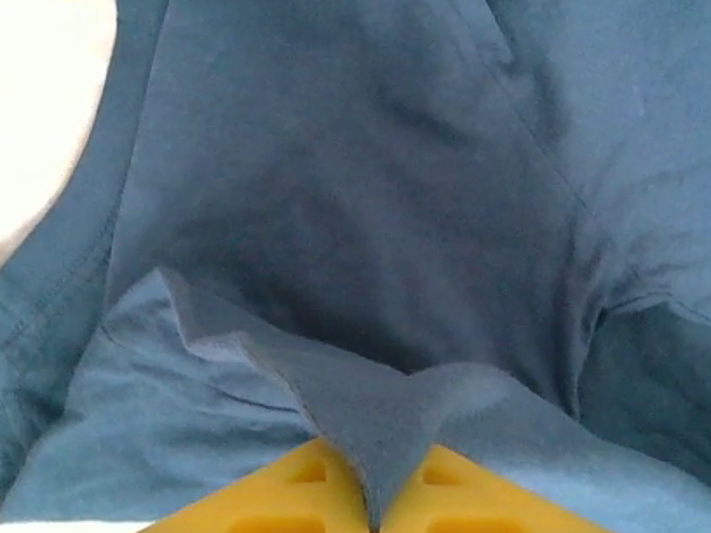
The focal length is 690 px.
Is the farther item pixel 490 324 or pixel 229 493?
pixel 490 324

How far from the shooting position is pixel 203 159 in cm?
23.2

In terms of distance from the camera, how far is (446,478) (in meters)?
0.082

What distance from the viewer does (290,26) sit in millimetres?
228

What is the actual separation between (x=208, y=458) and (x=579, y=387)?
0.448 feet

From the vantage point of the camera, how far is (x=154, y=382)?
0.225 metres

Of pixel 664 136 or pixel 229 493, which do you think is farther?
pixel 664 136

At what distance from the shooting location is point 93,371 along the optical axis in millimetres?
229

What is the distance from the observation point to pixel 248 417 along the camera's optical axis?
0.228 meters

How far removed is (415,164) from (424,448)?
16.4 cm

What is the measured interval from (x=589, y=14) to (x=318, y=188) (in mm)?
115

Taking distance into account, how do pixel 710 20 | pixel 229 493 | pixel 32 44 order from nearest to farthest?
pixel 229 493, pixel 32 44, pixel 710 20

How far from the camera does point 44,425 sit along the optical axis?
24.1 cm

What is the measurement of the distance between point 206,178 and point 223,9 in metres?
0.056

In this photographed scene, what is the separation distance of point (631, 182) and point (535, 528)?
210 millimetres

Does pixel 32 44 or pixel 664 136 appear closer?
pixel 32 44

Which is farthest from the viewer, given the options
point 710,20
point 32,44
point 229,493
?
point 710,20

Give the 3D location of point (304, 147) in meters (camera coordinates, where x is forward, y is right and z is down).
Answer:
(0.235, -0.018, -0.041)

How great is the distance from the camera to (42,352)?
0.780ft

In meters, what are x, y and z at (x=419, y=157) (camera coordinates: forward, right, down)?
(0.241, 0.023, -0.039)

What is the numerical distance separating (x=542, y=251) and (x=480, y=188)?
1.33 inches

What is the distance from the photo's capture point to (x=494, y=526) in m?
0.073

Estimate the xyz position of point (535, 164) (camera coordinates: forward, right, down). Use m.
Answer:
(0.247, 0.066, -0.037)
